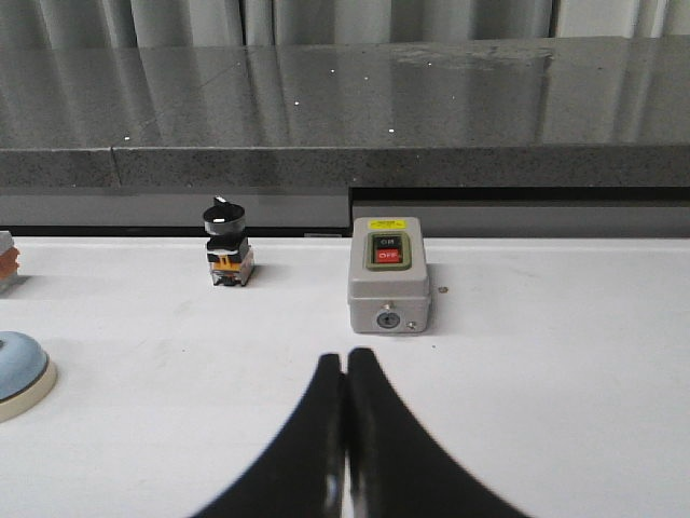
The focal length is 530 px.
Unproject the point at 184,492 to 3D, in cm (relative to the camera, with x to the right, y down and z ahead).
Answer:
(-8.5, 13.3, 28.9)

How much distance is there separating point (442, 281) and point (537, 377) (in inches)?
4.93

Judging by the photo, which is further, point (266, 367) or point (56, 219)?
point (56, 219)

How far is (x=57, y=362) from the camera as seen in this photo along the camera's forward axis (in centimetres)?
38.6

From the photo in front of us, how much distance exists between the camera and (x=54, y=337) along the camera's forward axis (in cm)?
41.2

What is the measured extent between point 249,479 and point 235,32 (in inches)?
42.92

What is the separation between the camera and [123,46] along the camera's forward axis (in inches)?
42.61

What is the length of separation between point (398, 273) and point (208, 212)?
17.1cm

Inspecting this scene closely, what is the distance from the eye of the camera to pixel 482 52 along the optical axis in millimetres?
872

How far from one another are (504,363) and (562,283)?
12.0 centimetres

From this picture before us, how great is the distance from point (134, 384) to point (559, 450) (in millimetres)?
271

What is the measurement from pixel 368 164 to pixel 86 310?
0.270 metres

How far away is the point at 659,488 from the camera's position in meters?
0.279

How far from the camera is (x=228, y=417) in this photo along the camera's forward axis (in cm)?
33.5

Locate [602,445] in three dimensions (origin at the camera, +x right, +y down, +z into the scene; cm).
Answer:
(14.8, 11.2, 30.4)

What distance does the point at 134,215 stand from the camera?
0.547 m

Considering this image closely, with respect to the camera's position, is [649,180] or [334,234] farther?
[334,234]

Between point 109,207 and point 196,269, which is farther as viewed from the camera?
point 109,207

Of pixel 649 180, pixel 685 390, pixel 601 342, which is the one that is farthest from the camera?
pixel 649 180

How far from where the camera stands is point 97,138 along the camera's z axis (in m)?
0.525

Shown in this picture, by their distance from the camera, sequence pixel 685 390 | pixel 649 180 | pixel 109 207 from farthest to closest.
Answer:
pixel 109 207, pixel 649 180, pixel 685 390

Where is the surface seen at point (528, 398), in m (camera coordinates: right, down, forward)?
(0.118, 0.096, 0.337)

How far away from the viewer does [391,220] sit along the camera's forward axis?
1.474 feet
